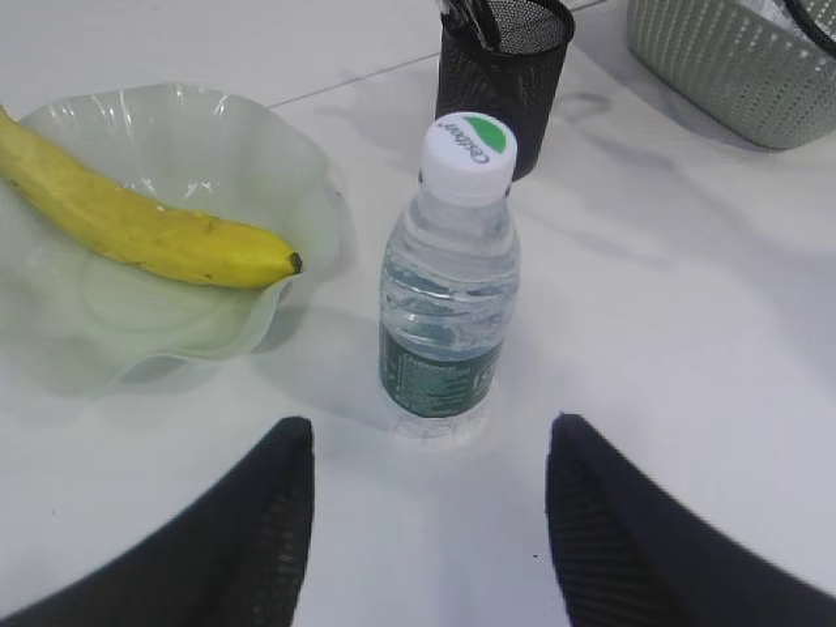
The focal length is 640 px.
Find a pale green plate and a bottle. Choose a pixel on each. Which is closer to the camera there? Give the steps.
Pale green plate: at (82, 316), depth: about 36.8 cm
Bottle: at (451, 260), depth: about 23.8 cm
Comparison: 23.8 < 36.8
Answer: bottle
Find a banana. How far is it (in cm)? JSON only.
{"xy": [192, 247], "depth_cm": 35.5}
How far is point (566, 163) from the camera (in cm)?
47.7
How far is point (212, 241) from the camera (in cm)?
35.4
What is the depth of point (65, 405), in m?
0.34
